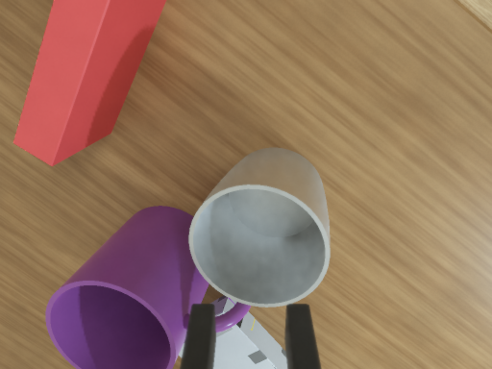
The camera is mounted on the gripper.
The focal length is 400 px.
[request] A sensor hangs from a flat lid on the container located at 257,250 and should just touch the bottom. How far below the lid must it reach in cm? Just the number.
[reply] 7
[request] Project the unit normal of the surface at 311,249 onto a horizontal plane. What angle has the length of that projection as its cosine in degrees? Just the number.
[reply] 4
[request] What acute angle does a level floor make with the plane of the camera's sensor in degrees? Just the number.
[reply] 26
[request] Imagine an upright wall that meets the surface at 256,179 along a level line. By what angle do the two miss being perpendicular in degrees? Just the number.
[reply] 89
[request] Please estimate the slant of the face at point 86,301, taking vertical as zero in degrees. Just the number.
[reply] 1
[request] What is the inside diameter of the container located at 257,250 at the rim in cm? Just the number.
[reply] 8
